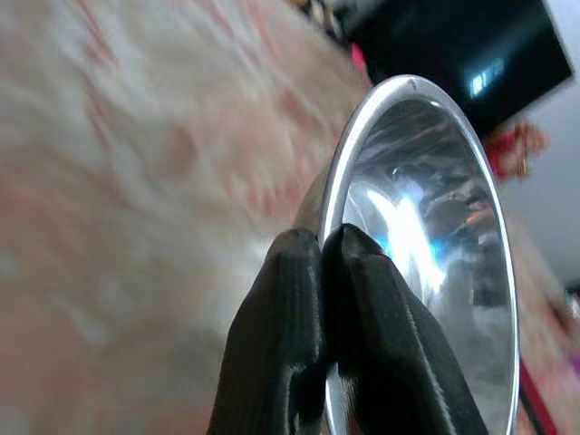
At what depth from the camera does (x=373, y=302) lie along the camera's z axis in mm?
65

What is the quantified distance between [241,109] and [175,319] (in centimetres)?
24.0

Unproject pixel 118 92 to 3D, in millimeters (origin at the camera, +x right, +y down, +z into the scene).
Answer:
(-123, -89, 259)

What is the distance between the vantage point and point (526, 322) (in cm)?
72.1

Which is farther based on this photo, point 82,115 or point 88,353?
point 82,115

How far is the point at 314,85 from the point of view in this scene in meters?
0.574

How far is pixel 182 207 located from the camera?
243mm

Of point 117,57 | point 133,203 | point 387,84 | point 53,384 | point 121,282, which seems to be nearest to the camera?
point 387,84

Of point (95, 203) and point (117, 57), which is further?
point (117, 57)

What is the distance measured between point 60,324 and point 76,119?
0.128m

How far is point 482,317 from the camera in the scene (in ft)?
0.651

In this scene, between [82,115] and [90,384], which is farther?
[82,115]

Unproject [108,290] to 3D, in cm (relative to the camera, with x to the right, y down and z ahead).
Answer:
(-9.0, 3.6, 18.0)

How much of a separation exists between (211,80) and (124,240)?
218mm

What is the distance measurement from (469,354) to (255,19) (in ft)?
1.752

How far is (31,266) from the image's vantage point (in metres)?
0.162

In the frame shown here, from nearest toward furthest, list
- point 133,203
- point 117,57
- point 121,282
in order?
1. point 121,282
2. point 133,203
3. point 117,57

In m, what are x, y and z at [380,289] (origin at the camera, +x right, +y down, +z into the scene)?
(0.016, 0.013, 0.067)

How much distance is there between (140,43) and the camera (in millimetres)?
309

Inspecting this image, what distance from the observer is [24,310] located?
0.497 feet

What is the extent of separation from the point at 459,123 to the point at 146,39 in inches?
10.93

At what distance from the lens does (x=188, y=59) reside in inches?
13.83

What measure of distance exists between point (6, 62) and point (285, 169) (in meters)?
0.226
